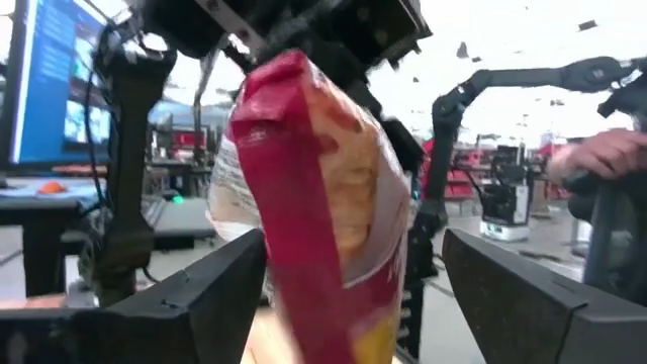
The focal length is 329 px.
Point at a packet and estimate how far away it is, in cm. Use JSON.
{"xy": [316, 202], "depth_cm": 8.8}
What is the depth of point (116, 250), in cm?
46.9
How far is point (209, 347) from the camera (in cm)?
6.7
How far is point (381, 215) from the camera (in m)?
0.096
